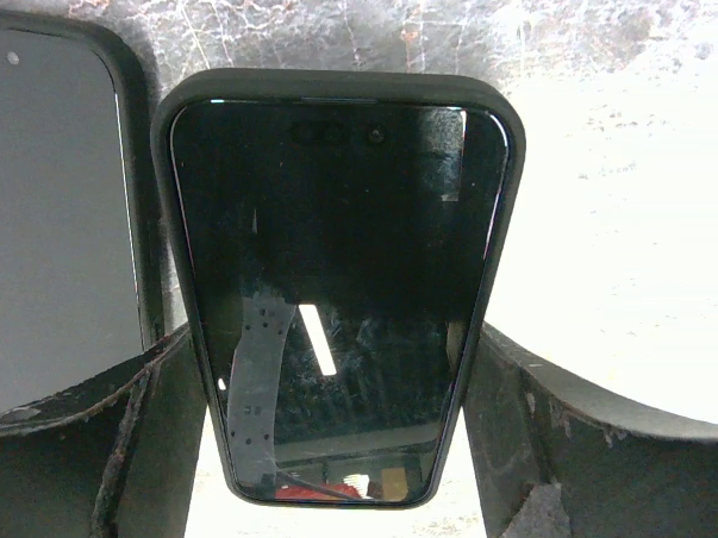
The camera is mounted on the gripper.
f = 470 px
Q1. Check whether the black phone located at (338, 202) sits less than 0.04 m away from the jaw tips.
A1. No

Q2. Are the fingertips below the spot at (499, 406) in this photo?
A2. No

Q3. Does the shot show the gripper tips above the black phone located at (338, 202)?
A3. No

